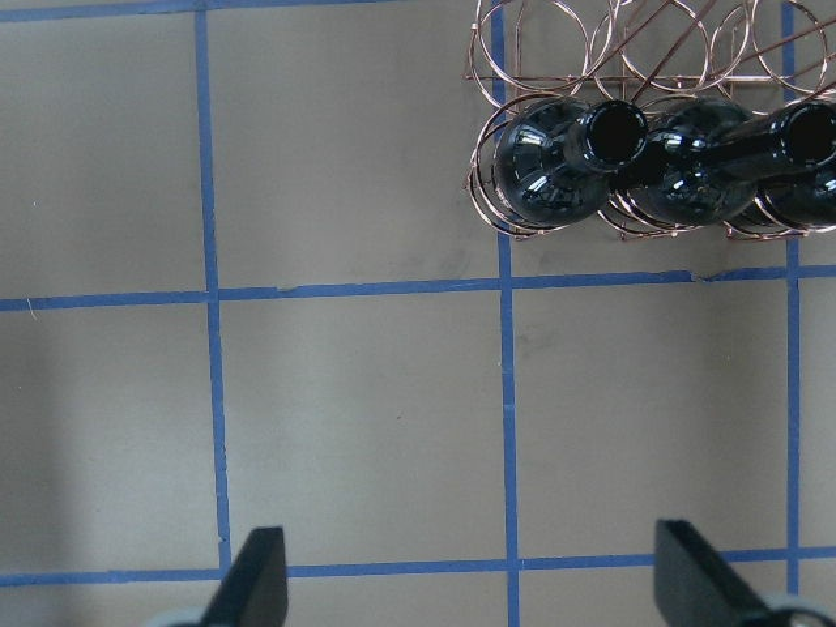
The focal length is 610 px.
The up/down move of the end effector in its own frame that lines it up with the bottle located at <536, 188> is 106 mm up.
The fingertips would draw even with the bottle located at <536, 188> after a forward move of 187 mm.
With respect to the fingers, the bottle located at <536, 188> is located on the right.
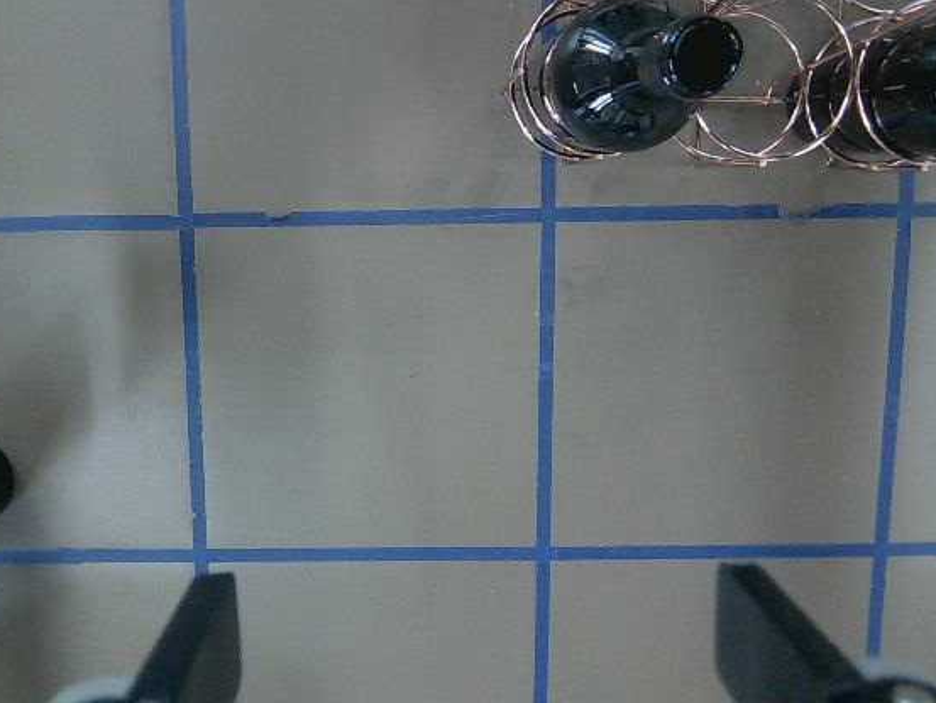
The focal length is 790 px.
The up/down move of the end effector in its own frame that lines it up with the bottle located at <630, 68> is 134 mm up.
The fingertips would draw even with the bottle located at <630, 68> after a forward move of 186 mm.
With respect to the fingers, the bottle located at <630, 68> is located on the right.
